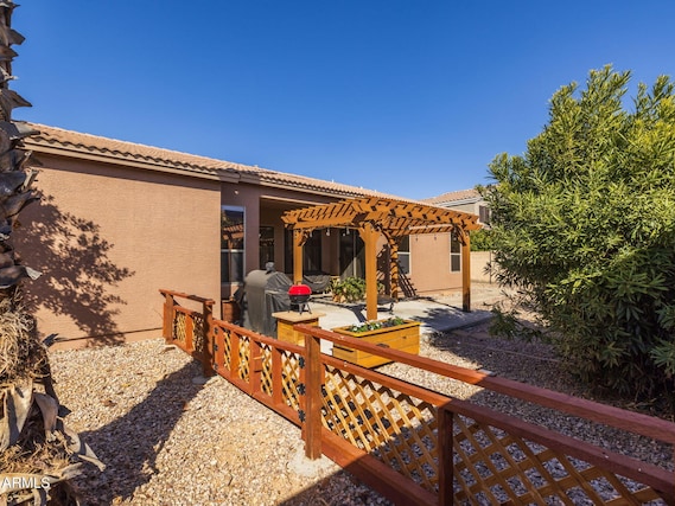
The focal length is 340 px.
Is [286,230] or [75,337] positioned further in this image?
[286,230]

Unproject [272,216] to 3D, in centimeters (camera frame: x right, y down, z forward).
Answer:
(-231, -131, 1206)

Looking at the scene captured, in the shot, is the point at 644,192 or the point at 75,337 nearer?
the point at 644,192

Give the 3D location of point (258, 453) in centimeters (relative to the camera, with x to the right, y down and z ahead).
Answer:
(-71, 180, 305)

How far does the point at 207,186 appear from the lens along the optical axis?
764 centimetres

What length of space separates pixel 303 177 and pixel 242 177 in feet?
15.9

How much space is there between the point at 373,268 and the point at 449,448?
553 centimetres

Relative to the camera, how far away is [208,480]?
2699 mm

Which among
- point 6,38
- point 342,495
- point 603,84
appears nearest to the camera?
point 6,38

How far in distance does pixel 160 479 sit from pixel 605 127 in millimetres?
5761

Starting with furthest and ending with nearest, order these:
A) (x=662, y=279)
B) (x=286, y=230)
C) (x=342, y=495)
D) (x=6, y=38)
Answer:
(x=286, y=230), (x=662, y=279), (x=342, y=495), (x=6, y=38)

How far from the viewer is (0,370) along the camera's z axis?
1.52m

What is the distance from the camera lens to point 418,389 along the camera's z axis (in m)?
2.19

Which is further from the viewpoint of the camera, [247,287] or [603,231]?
[247,287]

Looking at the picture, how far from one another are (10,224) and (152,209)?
5.70 m

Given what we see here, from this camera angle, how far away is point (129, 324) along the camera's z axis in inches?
260

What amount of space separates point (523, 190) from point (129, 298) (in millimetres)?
7088

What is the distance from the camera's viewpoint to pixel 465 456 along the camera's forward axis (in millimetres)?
1994

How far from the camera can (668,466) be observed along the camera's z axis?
110 inches

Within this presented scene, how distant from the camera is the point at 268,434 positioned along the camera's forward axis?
3358 mm

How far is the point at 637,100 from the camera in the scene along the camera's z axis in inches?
160

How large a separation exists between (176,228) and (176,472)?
17.6 ft

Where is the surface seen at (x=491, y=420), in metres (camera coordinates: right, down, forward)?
(0.83, 0.90, 1.80)
